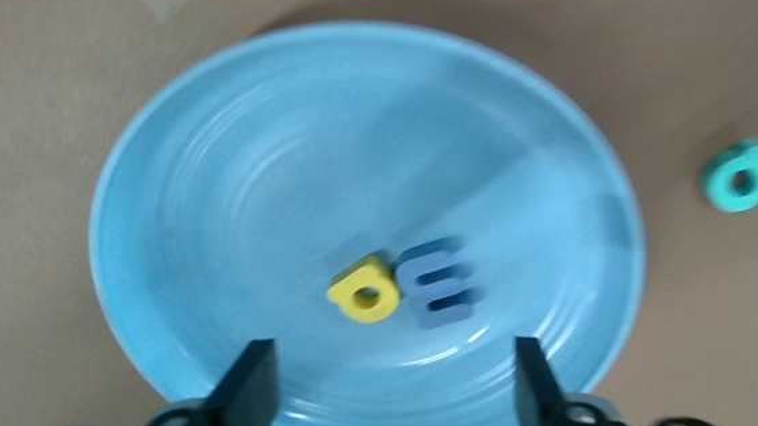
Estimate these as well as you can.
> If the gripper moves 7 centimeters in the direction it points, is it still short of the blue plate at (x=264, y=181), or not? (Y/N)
N
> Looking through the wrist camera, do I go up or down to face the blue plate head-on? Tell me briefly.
Up, as the camera sees it.
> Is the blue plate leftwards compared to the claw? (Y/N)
Y
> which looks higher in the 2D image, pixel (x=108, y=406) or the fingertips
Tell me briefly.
In the 2D image, the fingertips appear higher than pixel (x=108, y=406).
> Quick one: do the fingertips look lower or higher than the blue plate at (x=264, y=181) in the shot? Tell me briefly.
In the shot, the fingertips appear lower than the blue plate at (x=264, y=181).
